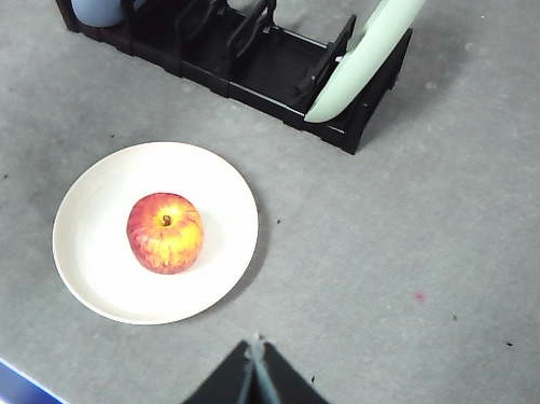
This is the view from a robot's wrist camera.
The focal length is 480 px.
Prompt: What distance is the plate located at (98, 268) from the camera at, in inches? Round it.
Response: Around 19 inches

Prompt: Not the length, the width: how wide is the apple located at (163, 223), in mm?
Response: Around 66 millimeters

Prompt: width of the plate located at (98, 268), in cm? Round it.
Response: Around 20 centimeters

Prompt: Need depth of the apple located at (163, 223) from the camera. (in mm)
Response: Around 437 millimeters

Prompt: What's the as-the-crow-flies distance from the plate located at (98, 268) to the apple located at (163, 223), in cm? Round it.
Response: Around 9 centimeters

